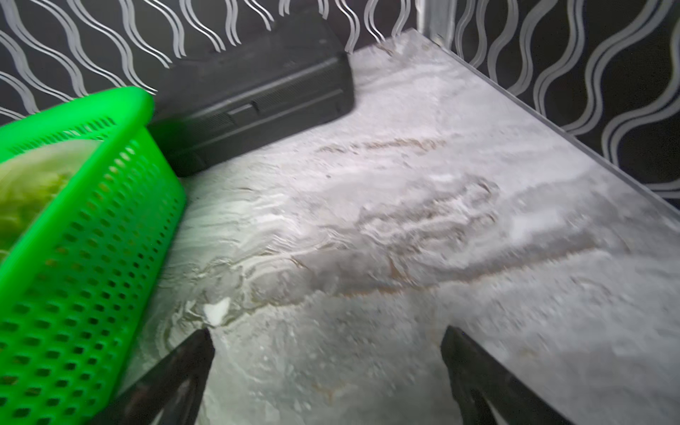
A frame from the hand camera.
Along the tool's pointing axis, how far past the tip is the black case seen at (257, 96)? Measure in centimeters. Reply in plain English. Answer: In the pointing direction, the distance still to close between the jaws and the black case seen at (257, 96) is 19.4 centimeters.
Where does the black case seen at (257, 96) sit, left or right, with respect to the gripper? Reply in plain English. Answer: Aligning the TCP with the black case seen at (257, 96) requires a shift to the left.
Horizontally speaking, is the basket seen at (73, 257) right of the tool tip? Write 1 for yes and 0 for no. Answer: 0
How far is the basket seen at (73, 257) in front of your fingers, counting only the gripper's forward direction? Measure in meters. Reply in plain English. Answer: Ignoring sideways offset, the basket seen at (73, 257) is ahead of the fingertips along the tool axis by 0.046 meters.
